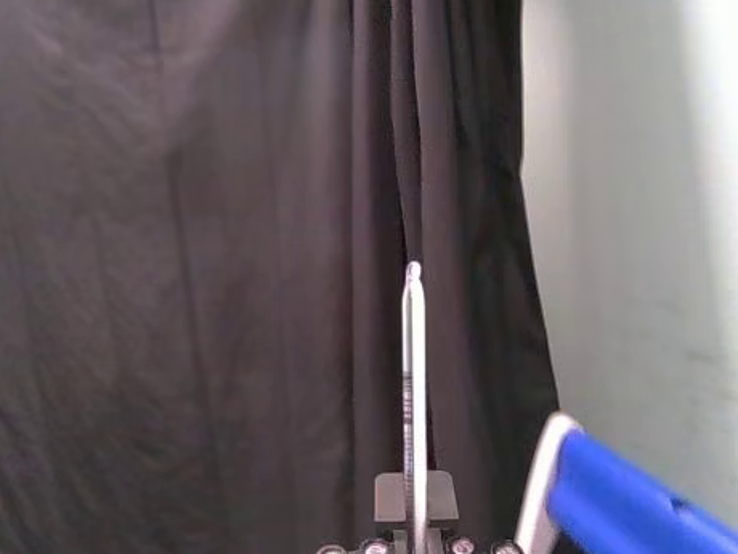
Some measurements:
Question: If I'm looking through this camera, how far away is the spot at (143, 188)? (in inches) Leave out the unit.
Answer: 48.6

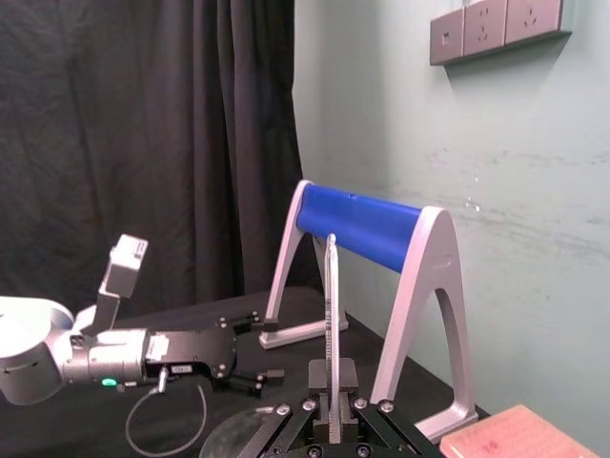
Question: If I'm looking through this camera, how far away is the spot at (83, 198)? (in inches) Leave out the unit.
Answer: 46.7

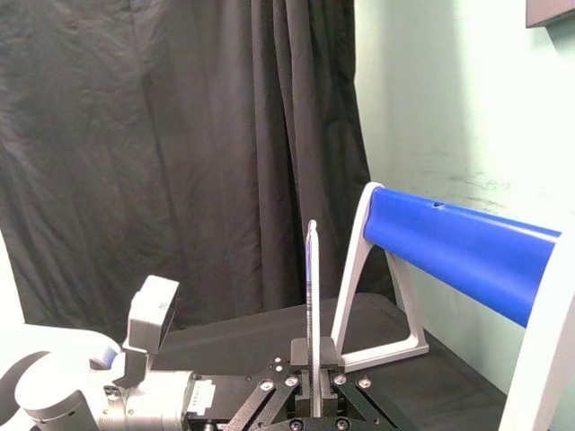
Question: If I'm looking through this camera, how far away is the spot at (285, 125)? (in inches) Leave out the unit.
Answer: 39.4

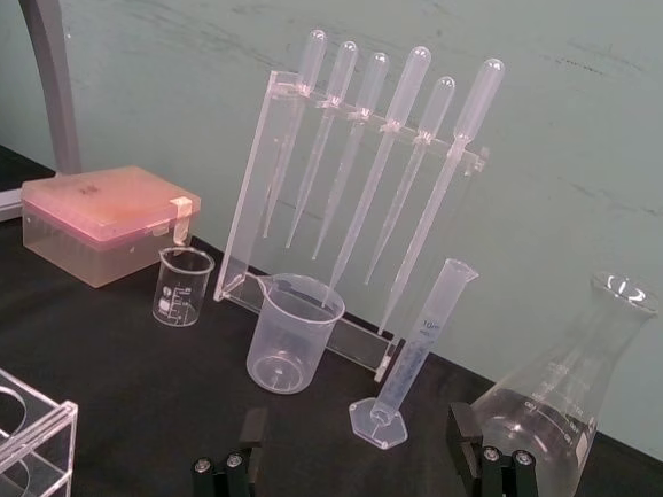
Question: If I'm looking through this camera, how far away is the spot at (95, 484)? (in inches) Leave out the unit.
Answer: 8.5

